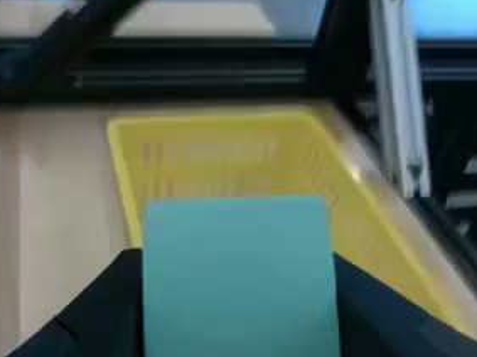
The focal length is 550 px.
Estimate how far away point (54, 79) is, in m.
0.371
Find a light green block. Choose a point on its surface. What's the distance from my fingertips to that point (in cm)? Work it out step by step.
Where the fingertips would meet: at (219, 278), depth ≈ 11.0 cm
Light green block: at (240, 277), depth ≈ 8.5 cm
Ahead = object depth − fingertip depth = 8.5 − 11.0 = -2.5 cm
Right of the fingertips ≈ 0.1 cm
Down from the fingertips ≈ -0.4 cm
Total distance = √(ahead² + right² + down²) = √((-2.5)² + 0.1² + (-0.4)²) = 2.5 cm
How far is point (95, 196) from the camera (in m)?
0.314
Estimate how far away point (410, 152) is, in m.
0.339
